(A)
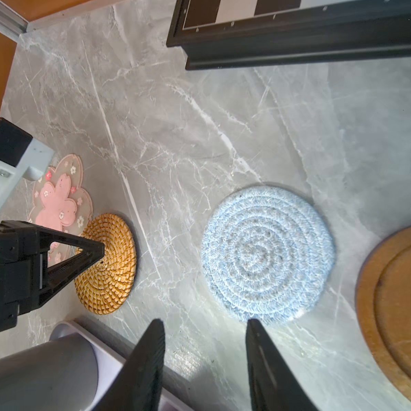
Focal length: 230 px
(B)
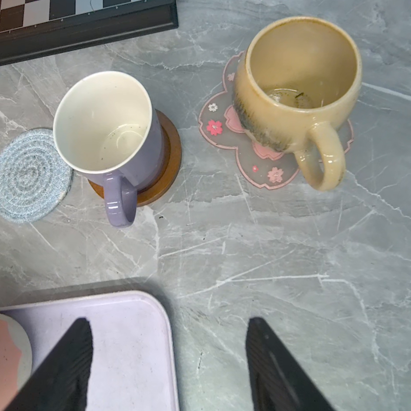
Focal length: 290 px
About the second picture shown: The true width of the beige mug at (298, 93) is 0.09 metres.
